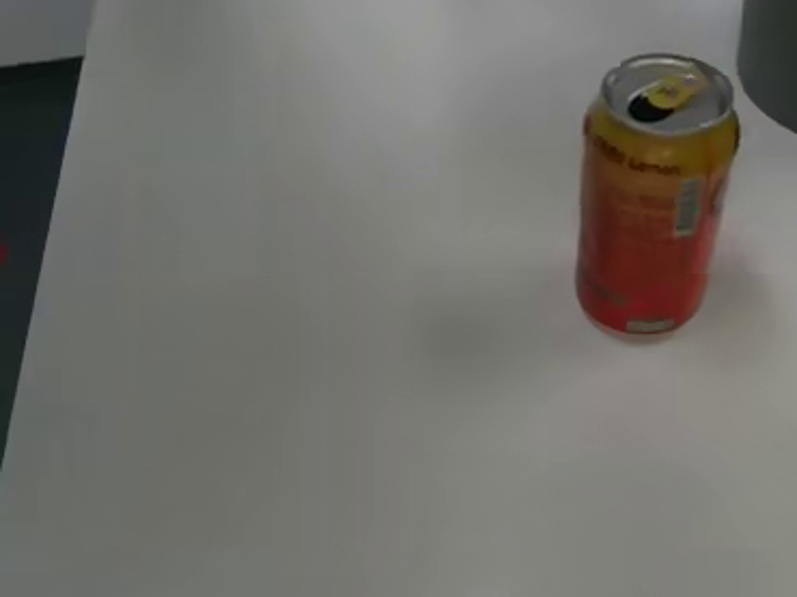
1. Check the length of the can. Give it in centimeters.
~12.5 cm
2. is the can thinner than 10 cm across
Yep
